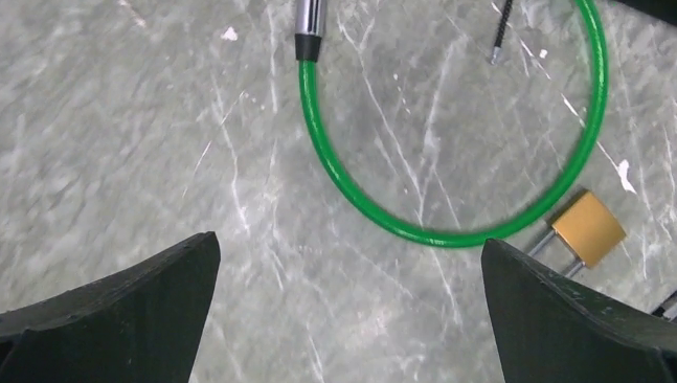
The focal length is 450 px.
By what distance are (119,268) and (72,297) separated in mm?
322

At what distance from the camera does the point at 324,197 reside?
1.256 ft

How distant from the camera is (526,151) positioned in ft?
1.250

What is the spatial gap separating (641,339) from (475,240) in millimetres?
323

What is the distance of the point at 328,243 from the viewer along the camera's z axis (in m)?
0.388

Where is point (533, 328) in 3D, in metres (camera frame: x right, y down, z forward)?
(0.044, 0.031, 0.100)

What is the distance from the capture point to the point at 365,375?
0.404m

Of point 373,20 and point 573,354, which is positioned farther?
point 373,20

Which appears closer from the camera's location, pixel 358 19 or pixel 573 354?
pixel 573 354

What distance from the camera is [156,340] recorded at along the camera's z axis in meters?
0.108

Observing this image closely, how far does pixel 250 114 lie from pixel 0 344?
32.1 cm

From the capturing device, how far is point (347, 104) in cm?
37.3

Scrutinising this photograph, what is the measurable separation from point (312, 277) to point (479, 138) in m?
0.187

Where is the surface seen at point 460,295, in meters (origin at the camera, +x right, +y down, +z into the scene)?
(0.110, 0.093, 0.396)

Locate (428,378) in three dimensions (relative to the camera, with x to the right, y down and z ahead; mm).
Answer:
(82, 170, 406)

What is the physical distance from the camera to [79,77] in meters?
0.367

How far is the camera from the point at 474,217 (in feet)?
1.271

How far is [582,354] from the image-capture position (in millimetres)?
77

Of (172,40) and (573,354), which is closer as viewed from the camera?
(573,354)

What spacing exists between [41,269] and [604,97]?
491 mm

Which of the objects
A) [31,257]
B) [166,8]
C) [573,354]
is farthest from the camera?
[31,257]

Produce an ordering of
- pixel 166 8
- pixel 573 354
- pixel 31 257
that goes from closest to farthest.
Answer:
pixel 573 354 → pixel 166 8 → pixel 31 257

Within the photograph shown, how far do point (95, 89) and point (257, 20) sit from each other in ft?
0.457
